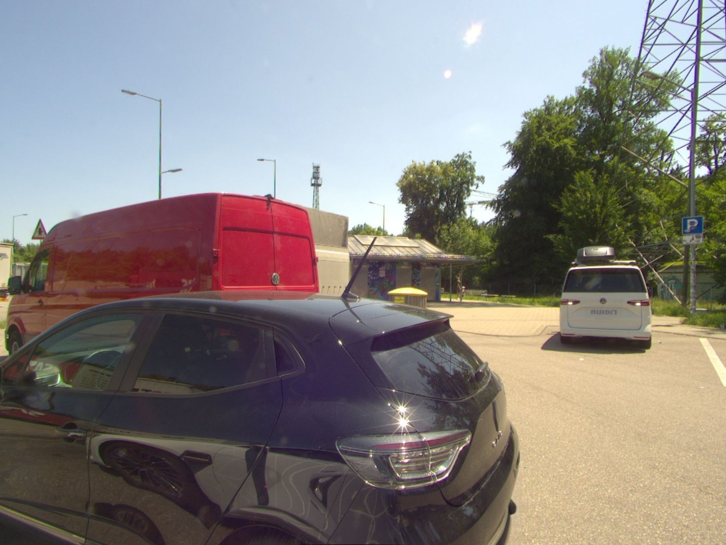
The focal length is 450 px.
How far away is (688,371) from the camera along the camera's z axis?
25.3ft

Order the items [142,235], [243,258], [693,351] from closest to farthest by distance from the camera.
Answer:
[243,258] < [142,235] < [693,351]

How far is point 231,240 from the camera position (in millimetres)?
5037

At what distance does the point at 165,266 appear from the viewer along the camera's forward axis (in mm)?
5265

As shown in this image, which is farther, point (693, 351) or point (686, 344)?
point (686, 344)

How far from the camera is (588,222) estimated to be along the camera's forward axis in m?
31.6

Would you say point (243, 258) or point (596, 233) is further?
point (596, 233)

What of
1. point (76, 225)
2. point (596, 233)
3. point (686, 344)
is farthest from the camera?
point (596, 233)

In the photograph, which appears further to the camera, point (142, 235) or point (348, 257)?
point (348, 257)

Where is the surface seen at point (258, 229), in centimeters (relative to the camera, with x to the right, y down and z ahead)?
(-126, -50, 533)

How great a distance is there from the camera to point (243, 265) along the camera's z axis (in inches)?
201

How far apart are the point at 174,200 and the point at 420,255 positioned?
24.2 m

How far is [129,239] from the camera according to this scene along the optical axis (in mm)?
5798

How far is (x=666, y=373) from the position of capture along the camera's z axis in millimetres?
7488

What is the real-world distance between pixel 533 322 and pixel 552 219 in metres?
39.3

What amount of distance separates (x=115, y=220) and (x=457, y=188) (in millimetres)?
60110

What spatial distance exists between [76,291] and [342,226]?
4.99 m

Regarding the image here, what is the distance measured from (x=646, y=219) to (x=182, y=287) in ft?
189

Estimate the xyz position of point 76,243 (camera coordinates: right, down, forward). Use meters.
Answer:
(-4.42, -0.44, 6.75)

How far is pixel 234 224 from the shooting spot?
506cm

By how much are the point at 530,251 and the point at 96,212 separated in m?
53.7

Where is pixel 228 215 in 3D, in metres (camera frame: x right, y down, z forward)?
(-1.53, -0.62, 5.02)

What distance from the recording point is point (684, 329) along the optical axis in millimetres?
14284
